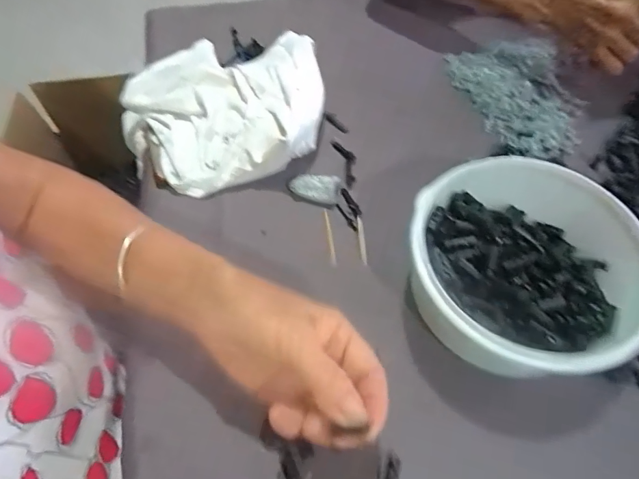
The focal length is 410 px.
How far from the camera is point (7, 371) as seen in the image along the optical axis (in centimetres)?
22.3

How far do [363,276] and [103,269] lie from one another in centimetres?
20.4

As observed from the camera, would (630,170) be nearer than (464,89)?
Yes

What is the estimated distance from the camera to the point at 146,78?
47.0 cm

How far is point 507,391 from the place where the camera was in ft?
0.990

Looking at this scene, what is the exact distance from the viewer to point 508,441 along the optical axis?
11.31 inches

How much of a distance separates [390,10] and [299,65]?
235mm

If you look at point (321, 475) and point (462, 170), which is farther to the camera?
point (462, 170)

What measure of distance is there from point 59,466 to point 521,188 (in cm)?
38.6

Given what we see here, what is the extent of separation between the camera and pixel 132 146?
1.508 ft

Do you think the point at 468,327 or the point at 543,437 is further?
the point at 543,437

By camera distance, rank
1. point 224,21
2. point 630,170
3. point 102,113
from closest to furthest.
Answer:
point 630,170
point 224,21
point 102,113

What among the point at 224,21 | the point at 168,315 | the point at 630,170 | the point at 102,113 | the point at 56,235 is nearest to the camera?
the point at 168,315

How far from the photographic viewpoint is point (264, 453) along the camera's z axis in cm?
28.5

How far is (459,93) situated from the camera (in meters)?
0.477

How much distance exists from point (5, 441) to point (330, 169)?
0.323 metres

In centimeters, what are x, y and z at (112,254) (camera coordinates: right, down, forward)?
(-14.9, 1.1, 30.1)

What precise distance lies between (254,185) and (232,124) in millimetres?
65

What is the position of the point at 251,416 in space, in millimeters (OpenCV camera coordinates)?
(-49, 127, 297)

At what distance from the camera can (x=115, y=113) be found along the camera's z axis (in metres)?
0.824

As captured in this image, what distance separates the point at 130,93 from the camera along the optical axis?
1.541ft

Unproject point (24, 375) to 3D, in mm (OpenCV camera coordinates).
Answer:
(-164, 76, 233)

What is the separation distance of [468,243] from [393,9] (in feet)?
1.366
